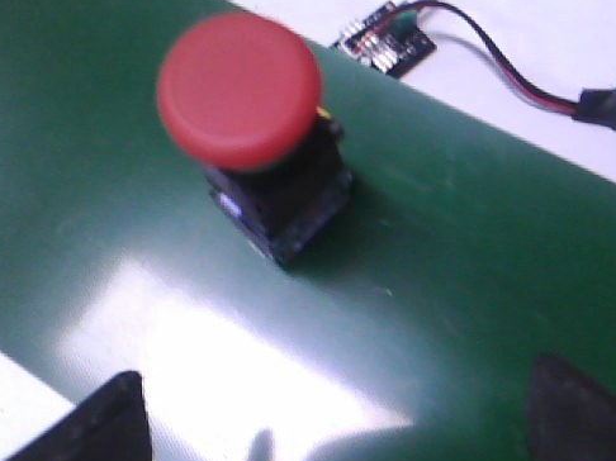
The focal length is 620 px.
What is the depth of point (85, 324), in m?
0.20
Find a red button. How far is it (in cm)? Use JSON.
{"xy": [240, 88], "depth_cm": 12.9}
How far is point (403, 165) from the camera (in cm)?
21.0
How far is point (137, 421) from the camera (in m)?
0.11
